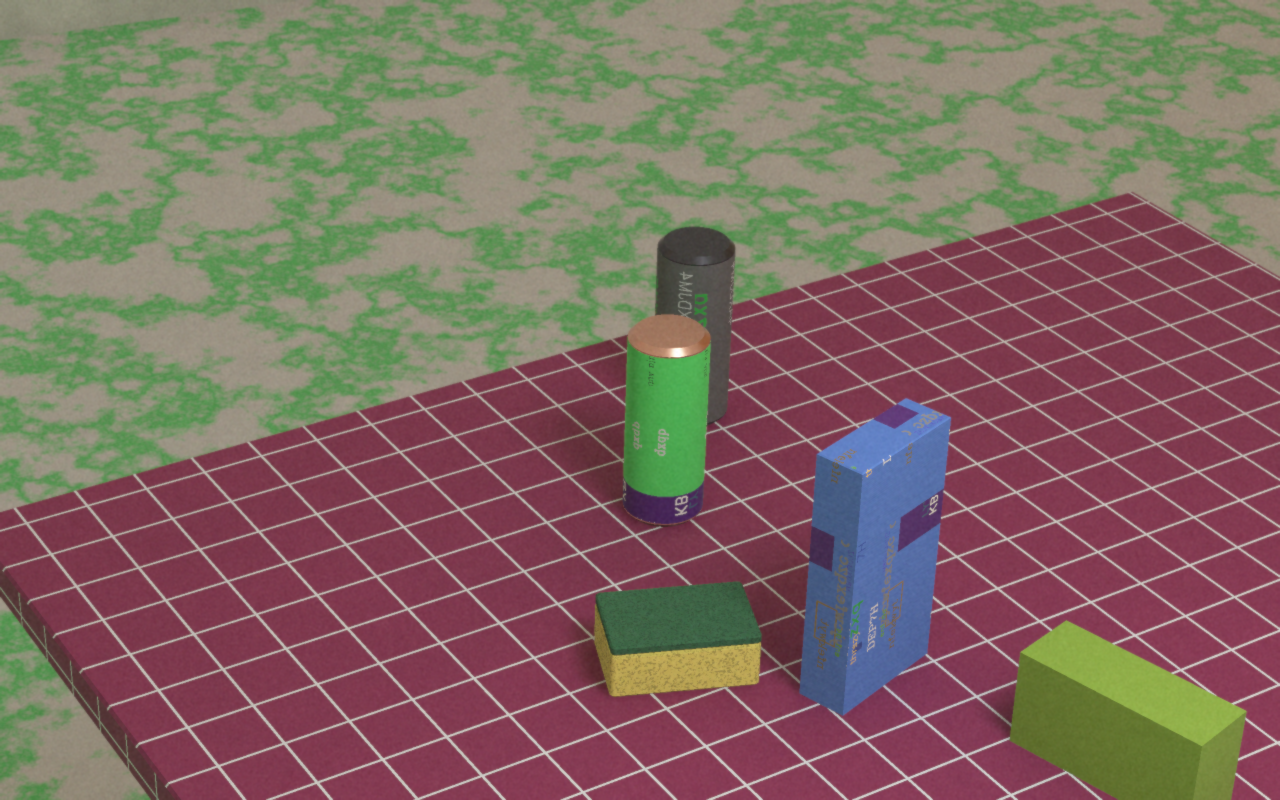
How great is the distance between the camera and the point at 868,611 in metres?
1.582

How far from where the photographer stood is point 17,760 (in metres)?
2.556

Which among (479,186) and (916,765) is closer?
(916,765)

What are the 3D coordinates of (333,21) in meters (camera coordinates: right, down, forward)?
(-0.466, -0.575, 4.120)

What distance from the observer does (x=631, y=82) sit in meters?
3.956

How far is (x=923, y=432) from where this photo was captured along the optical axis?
155.9 cm

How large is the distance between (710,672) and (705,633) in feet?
0.081

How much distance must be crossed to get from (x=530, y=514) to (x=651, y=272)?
1.679 meters

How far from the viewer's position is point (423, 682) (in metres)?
1.622

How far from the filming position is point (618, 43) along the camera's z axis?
4.079 meters

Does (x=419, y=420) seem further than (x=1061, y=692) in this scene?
Yes

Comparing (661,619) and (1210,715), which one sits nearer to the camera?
(1210,715)

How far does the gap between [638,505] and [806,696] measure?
0.211 m

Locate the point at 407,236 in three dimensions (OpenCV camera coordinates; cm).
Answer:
(-30.1, -21.2, 351.1)

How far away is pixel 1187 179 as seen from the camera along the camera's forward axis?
146.71 inches

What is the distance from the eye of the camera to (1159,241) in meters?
2.155

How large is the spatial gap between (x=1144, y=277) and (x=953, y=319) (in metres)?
0.173
